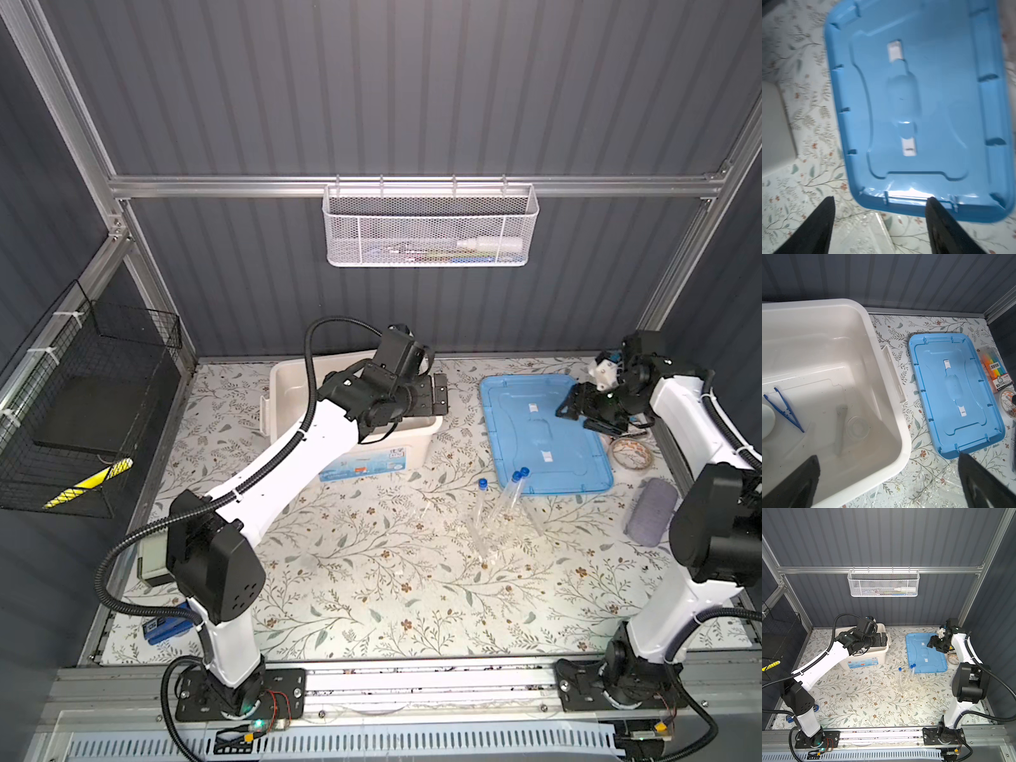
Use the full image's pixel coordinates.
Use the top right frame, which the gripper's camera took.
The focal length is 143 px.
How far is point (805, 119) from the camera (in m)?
0.318
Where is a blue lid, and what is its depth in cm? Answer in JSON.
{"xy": [926, 99], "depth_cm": 20.7}
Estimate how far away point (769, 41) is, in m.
0.339
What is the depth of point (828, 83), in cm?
28.2
